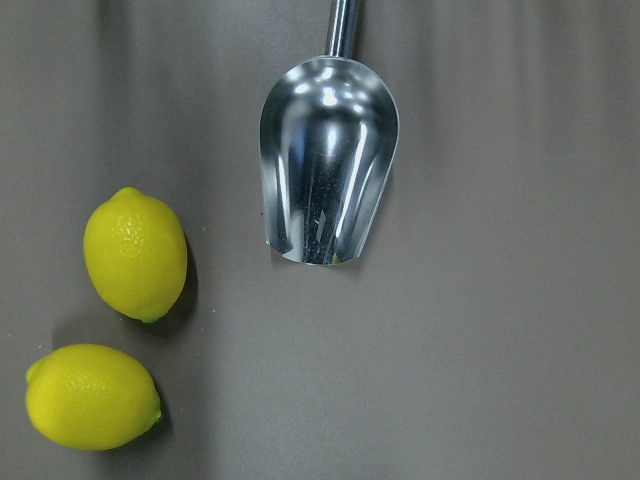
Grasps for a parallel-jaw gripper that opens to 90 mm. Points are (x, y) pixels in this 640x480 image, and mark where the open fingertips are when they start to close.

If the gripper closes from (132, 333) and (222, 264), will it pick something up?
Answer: No

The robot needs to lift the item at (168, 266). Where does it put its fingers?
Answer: [[83, 222], [195, 287]]

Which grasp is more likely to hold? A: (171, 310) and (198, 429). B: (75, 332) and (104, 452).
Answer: B

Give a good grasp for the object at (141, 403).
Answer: [[73, 334], [119, 450]]

